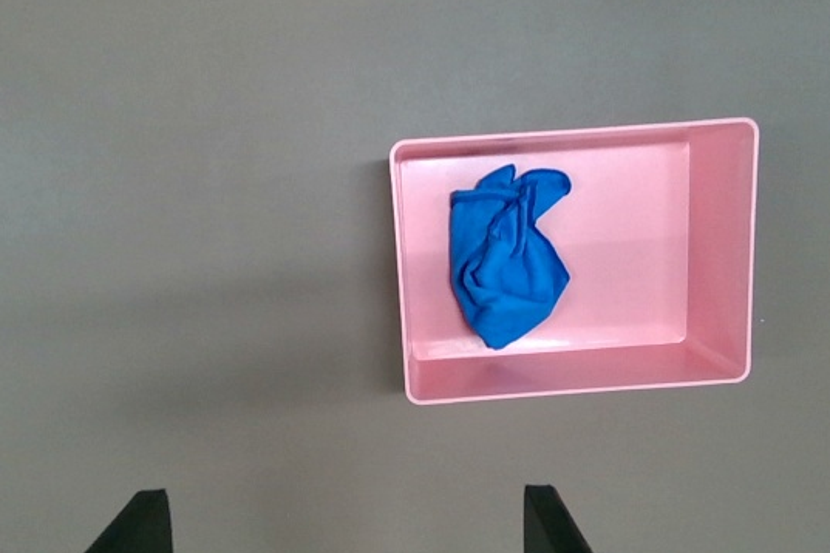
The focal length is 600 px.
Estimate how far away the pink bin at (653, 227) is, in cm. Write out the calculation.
True size ≈ 33.3 cm
Edge pixels: (399, 273), (752, 250)
Size in the image = √((752 − 399)² + (273 − 250)²) = 354 px
Distance from the camera = focal length × true size ÷ size in the image = 600 × 33.3 ÷ 354 = 56.4 cm
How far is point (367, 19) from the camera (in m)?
0.59
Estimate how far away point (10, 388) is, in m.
0.66
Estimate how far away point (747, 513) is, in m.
0.68
